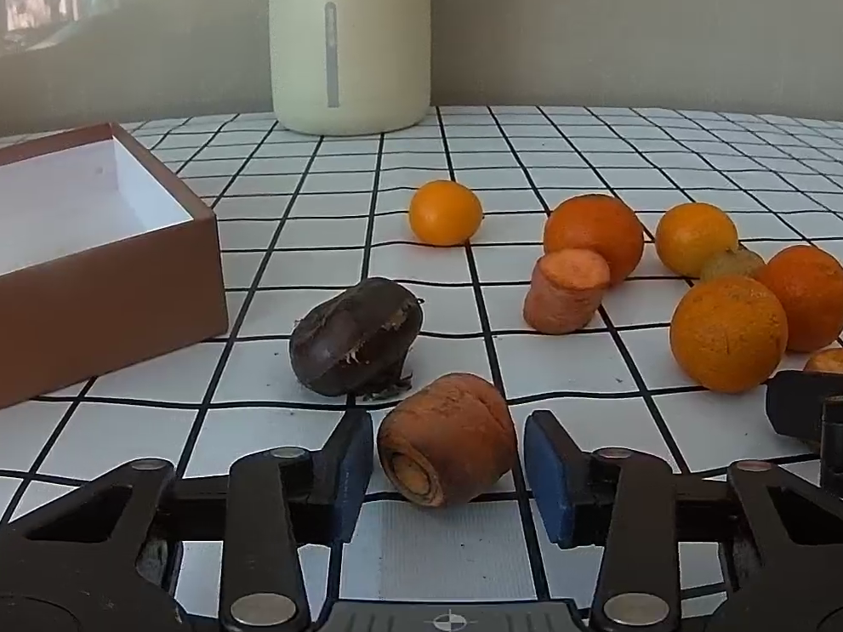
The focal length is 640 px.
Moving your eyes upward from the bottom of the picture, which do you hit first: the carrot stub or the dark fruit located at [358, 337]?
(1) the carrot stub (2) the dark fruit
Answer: (1) the carrot stub
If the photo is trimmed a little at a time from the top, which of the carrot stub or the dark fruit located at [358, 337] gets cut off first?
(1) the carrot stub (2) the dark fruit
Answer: (2) the dark fruit
